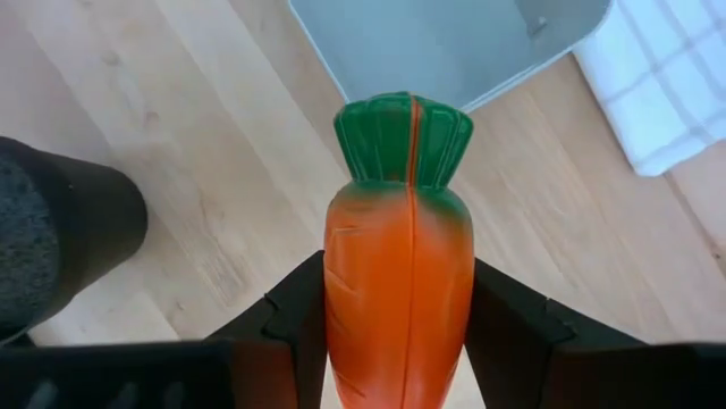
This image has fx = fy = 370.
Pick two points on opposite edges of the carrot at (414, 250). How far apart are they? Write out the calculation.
True span: about 3.5 cm
Edges: (324, 250), (473, 250)
Span in pixels = 473 - 324 = 149 px
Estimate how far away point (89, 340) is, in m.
0.303
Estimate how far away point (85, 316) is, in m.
0.301
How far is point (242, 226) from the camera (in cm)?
28.3
